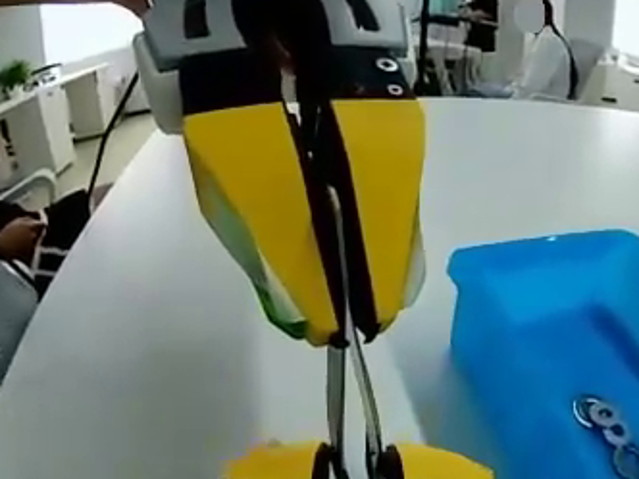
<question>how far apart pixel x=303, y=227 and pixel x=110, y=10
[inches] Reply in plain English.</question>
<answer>The direct distance between pixel x=303, y=227 and pixel x=110, y=10 works out to 187.3 in.</answer>
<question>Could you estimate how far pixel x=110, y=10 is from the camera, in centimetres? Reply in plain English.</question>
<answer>From where the picture was taken, pixel x=110, y=10 is about 344.9 cm away.</answer>
